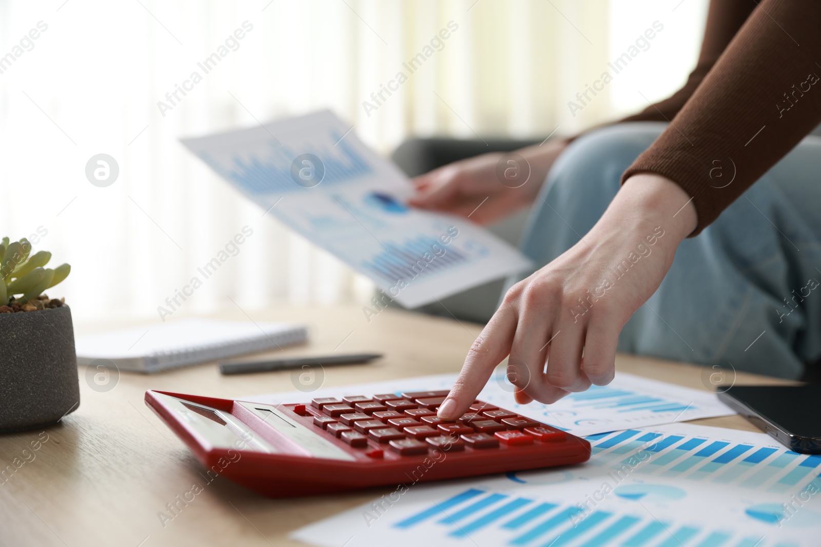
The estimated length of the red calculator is 0.19 m.
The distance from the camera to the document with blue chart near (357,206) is 0.78 m.
